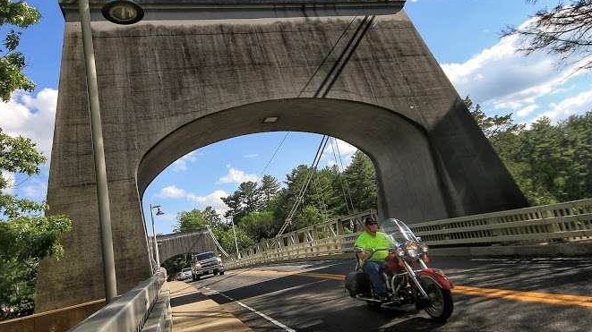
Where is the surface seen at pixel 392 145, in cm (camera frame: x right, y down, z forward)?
(373, -85, 1640)

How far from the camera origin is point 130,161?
11.5 meters

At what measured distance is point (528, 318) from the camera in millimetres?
4851

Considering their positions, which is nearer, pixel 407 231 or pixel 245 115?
pixel 407 231

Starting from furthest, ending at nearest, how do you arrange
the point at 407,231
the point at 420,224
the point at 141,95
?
the point at 420,224 > the point at 141,95 > the point at 407,231

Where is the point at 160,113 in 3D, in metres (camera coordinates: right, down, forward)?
(-4.10, -1.62, 12.39)

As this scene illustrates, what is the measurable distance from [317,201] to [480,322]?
240 feet

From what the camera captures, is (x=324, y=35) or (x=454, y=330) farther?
(x=324, y=35)

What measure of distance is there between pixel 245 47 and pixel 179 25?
8.05 ft

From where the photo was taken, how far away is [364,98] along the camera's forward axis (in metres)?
14.1

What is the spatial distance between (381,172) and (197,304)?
9.36m

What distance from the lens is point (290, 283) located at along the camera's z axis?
1277 cm

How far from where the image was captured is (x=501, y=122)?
5342cm

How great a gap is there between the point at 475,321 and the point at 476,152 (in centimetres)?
1021

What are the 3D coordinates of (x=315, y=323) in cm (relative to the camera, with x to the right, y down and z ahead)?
(29, 244, 674)

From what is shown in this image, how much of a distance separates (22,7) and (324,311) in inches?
393

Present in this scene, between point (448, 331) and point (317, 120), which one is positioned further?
point (317, 120)

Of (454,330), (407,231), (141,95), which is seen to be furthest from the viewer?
(141,95)

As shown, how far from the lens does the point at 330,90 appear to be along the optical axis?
1398cm

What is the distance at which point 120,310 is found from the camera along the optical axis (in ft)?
9.16

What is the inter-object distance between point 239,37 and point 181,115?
3833 mm

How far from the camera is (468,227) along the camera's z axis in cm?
1280

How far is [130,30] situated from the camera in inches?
528
